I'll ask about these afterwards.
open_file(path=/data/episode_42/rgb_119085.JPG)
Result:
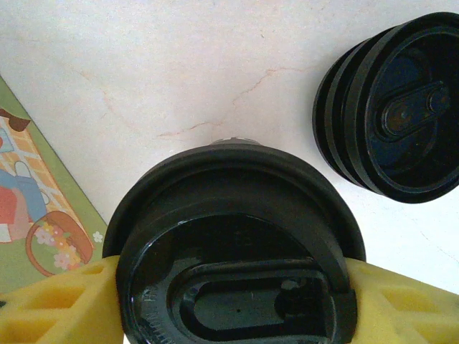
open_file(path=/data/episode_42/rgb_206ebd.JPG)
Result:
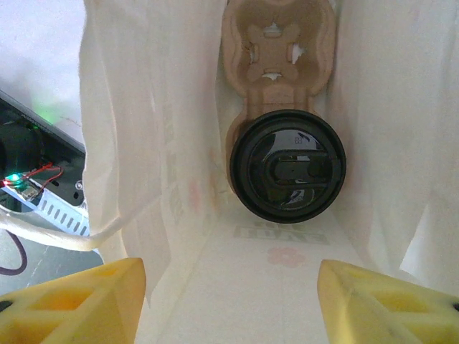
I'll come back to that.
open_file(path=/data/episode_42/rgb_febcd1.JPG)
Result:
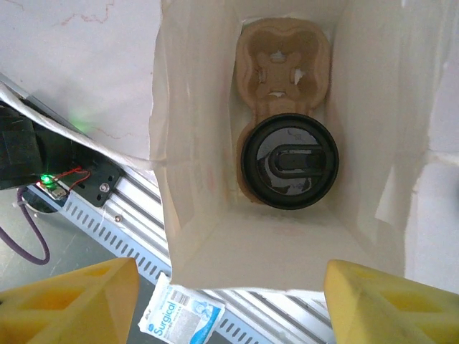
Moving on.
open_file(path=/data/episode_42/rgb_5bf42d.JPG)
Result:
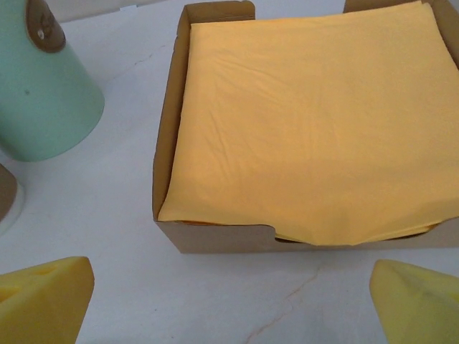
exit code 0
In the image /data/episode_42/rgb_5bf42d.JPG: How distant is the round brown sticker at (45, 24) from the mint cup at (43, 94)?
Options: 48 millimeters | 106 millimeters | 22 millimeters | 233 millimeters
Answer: 48 millimeters
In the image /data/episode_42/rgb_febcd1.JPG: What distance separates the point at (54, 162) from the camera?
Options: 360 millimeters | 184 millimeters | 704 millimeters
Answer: 360 millimeters
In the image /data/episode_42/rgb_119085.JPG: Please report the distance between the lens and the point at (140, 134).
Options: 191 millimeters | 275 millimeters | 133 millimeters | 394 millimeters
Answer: 191 millimeters
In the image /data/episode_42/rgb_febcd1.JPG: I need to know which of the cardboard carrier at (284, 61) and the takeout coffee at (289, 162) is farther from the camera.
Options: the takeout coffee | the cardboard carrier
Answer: the cardboard carrier
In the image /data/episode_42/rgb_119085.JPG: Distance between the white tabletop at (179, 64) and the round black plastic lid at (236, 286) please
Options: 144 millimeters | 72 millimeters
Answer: 144 millimeters
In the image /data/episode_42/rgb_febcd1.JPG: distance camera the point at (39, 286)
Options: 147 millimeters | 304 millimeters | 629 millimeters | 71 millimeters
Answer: 71 millimeters
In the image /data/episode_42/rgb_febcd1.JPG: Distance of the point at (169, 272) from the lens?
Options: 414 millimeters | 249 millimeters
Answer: 414 millimeters
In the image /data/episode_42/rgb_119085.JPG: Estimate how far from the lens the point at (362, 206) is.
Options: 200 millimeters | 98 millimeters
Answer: 200 millimeters
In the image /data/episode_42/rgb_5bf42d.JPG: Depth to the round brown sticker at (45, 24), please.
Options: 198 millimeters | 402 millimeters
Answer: 198 millimeters
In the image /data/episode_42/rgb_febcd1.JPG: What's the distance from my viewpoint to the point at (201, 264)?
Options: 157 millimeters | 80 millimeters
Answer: 157 millimeters
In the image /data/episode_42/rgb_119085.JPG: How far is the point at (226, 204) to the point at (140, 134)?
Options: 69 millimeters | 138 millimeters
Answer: 138 millimeters
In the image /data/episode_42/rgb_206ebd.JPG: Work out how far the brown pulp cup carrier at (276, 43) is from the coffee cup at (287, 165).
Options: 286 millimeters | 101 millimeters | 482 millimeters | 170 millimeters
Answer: 170 millimeters
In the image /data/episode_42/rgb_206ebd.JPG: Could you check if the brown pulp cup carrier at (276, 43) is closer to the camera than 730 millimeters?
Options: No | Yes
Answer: Yes
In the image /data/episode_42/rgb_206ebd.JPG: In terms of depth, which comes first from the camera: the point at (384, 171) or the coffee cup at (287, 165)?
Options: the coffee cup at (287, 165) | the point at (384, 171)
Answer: the point at (384, 171)
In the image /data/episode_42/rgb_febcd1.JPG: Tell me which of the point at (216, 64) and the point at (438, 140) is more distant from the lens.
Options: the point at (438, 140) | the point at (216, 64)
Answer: the point at (438, 140)
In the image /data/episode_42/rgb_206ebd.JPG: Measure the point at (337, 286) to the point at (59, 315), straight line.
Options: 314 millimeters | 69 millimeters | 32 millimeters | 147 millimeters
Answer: 69 millimeters
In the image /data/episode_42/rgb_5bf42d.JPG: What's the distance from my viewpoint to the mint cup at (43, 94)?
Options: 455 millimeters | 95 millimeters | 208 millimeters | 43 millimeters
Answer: 208 millimeters
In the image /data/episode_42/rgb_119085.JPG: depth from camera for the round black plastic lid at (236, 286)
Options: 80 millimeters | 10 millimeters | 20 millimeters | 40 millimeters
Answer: 80 millimeters
